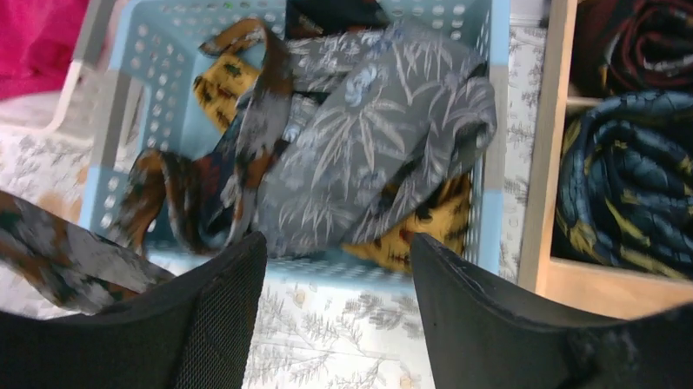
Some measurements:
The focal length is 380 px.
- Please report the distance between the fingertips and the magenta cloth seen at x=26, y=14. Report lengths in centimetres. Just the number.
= 42.8
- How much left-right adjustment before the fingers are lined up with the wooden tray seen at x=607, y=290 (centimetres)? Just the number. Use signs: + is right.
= 19.2
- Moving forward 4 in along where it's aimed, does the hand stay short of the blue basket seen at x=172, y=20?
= yes
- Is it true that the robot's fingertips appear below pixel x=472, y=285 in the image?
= no
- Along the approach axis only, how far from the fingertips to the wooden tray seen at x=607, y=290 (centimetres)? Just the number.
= 3.7
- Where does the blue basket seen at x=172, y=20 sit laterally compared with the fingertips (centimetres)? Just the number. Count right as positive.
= -14.6
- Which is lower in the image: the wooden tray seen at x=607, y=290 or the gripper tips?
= the wooden tray seen at x=607, y=290
